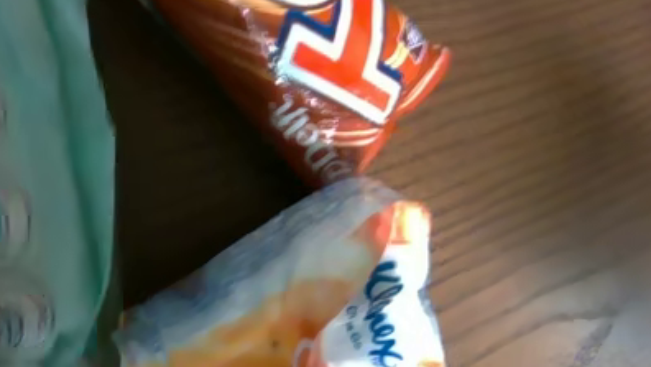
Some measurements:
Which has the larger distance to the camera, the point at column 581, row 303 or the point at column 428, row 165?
The point at column 581, row 303

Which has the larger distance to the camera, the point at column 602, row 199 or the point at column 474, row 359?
The point at column 602, row 199

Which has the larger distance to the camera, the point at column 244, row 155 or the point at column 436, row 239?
The point at column 436, row 239

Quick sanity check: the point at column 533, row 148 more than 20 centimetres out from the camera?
No

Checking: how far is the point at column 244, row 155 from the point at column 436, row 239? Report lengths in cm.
6.2 centimetres

